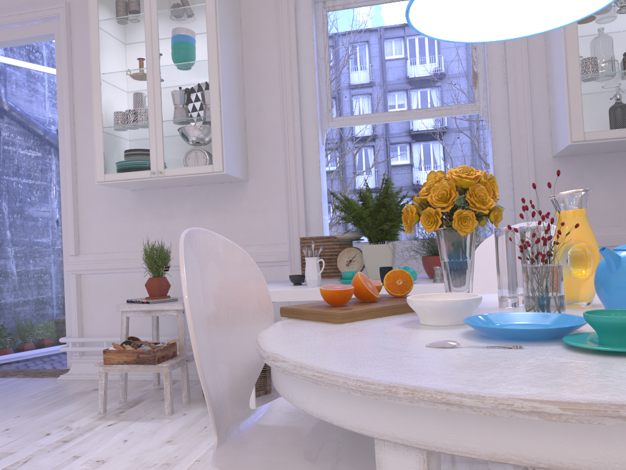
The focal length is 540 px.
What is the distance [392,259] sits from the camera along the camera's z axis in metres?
2.65

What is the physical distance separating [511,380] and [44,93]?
4.88m

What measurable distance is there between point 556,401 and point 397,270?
0.88 metres

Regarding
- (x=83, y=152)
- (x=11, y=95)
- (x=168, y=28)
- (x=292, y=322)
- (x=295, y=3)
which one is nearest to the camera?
(x=292, y=322)

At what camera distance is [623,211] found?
296 centimetres

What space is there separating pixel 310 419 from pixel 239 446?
19cm

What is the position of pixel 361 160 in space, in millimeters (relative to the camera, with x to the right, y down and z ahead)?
(595, -917, 6638)

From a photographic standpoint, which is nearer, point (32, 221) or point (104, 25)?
point (104, 25)

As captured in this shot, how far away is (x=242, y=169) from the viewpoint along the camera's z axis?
333cm

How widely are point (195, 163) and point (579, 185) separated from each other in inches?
84.6

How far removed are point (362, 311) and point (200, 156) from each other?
214 cm

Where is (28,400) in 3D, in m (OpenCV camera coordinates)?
(-1.63, 0.95, 3.11)

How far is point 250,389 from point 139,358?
1709mm

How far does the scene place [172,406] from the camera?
2.70 metres

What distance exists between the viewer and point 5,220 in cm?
428

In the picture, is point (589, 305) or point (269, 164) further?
point (269, 164)

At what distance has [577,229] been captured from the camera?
1.21 meters

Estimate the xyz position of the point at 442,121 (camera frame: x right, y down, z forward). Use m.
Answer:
(1.54, -1.35, 6.44)

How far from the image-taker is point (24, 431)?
8.34 ft

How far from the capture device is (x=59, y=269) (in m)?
4.61

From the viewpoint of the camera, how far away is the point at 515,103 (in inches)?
122

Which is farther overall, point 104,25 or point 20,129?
point 20,129

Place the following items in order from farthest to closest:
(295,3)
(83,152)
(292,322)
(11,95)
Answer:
(11,95) > (83,152) > (295,3) > (292,322)
